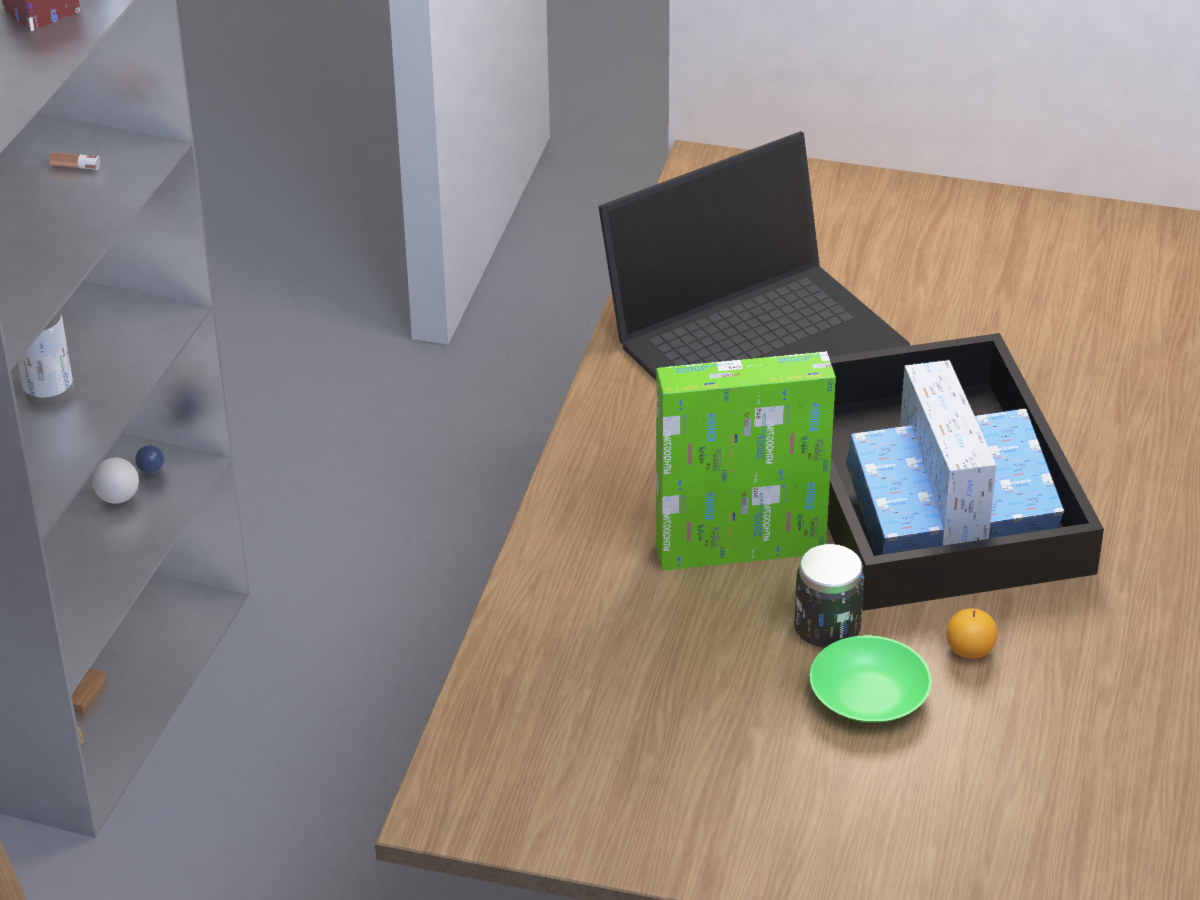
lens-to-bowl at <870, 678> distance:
3.3 m.
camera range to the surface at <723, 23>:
4.0 m.
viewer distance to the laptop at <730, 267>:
3.8 m.
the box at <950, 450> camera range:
3.3 m.
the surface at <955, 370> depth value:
3.7 m.
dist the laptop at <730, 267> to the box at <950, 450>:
0.6 m.
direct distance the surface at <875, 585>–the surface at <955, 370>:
0.4 m.
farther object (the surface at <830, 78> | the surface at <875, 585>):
The surface at <830, 78>.
